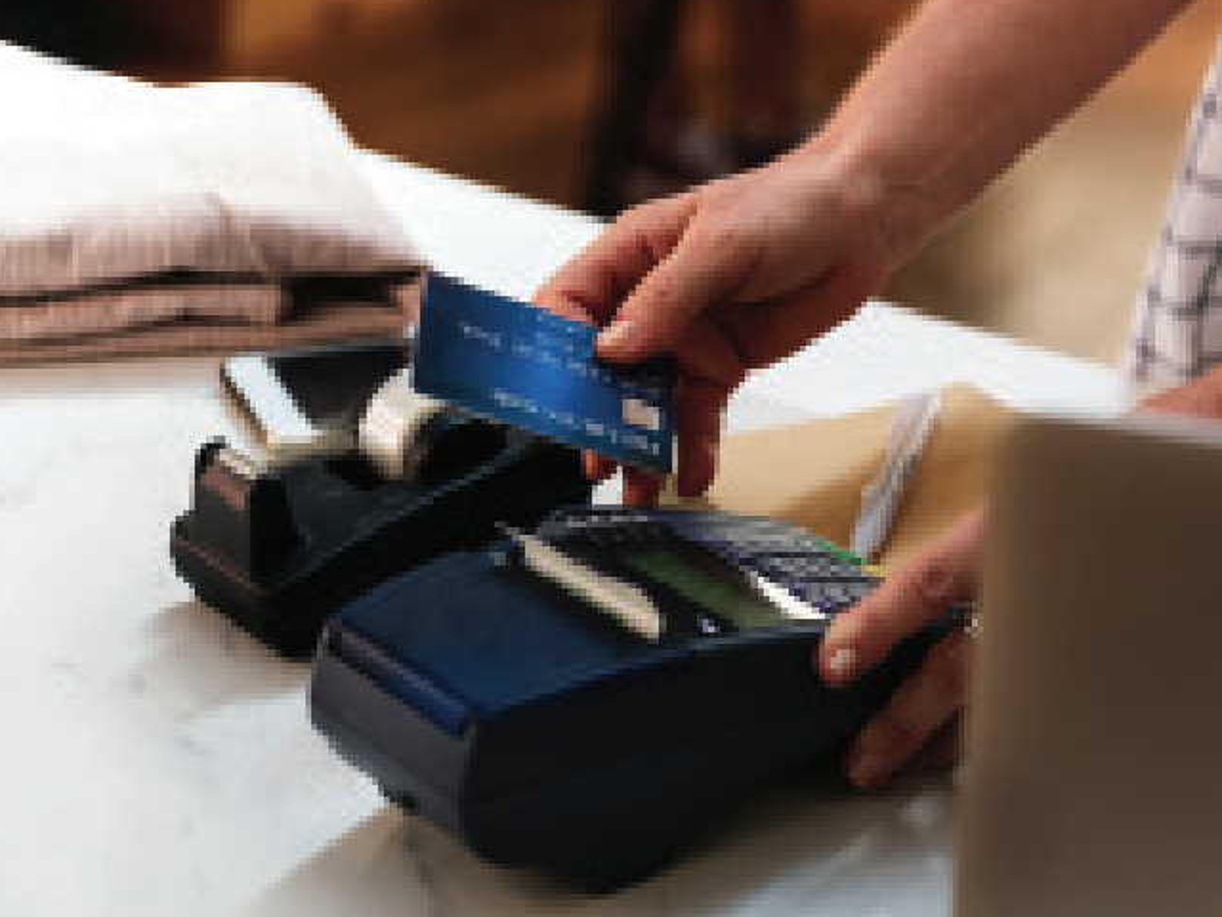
Query: Looking at this picture, how long is the blue credit card at 541,375? Reply in plain English.
Result: I'd guess 9.3cm.
